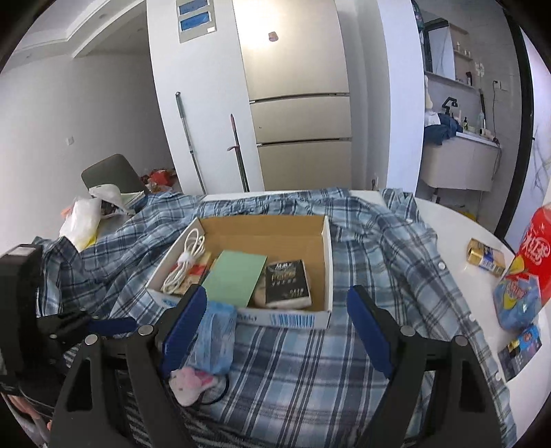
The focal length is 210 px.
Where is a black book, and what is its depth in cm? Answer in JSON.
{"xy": [287, 282], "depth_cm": 23.5}
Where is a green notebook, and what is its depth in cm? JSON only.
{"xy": [234, 279], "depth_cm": 27.0}
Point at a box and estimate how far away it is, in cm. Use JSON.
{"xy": [327, 262], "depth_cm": 27.3}
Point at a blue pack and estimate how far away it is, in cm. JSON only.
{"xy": [213, 337], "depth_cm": 18.8}
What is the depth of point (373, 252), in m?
0.31
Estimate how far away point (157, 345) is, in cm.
6.3
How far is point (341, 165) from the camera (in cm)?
109.4
